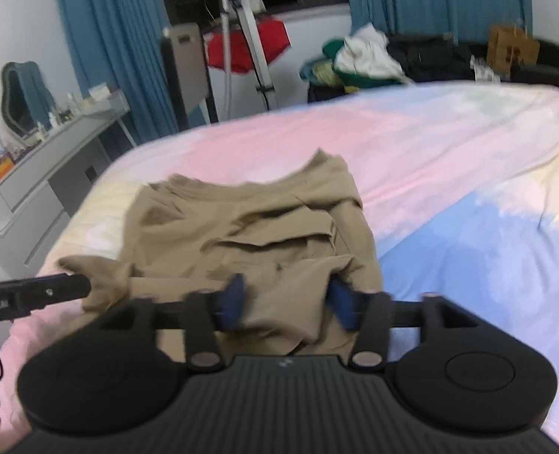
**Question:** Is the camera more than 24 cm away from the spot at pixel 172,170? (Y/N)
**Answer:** Y

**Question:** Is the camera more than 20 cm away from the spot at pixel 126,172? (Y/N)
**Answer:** Y

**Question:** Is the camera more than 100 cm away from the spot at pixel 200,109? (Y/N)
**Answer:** Y

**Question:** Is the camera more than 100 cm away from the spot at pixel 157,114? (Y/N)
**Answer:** Y

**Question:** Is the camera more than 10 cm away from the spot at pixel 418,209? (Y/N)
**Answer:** Y

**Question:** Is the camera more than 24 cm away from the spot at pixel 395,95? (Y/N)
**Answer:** Y

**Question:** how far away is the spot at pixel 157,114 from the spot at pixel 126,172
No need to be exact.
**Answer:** My estimate is 151 cm.

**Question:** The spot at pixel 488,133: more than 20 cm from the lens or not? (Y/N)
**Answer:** Y

